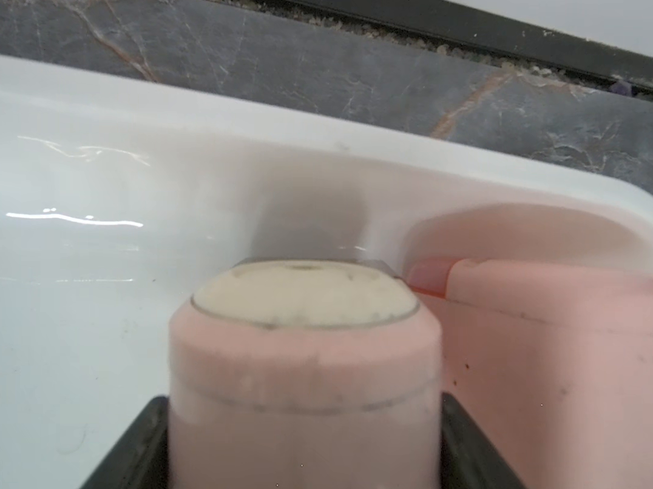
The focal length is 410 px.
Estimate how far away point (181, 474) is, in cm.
7.1
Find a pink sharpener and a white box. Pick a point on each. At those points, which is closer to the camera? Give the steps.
Pink sharpener: at (303, 357), depth ~ 6.5 cm
White box: at (423, 163), depth ~ 10.2 cm
Comparison: 6.5 < 10.2
Closer to the camera: pink sharpener
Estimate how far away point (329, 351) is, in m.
0.066
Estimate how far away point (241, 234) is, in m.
0.149
